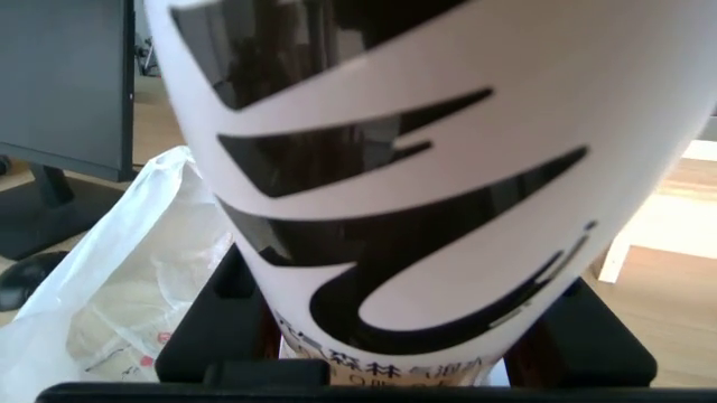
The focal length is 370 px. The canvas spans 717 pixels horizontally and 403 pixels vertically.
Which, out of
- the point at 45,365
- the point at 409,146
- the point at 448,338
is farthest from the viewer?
the point at 45,365

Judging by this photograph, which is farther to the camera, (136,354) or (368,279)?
(136,354)

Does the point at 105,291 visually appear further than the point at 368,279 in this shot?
Yes

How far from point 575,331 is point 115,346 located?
1.110 feet

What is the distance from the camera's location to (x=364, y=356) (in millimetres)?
68

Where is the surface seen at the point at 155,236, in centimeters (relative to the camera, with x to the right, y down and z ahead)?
(-18.8, 3.3, 34.0)

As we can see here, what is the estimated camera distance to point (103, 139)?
0.383m

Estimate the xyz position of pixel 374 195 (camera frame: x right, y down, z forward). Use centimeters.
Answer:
(0.2, -0.1, 4.5)

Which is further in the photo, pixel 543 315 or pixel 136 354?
pixel 136 354

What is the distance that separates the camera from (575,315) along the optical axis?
7.7cm

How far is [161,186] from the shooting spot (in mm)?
326

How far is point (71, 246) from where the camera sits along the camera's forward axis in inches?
17.57

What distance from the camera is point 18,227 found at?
469 millimetres

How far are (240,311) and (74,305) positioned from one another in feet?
0.968

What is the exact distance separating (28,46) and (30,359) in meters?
0.300

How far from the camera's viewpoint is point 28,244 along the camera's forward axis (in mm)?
438

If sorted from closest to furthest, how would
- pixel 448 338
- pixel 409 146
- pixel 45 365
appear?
pixel 409 146, pixel 448 338, pixel 45 365

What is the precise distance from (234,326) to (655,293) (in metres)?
0.429

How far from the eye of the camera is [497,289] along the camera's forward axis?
0.184 ft

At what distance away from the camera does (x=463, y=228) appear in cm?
4.8

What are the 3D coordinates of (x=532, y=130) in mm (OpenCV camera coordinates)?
(19, -8, 40)
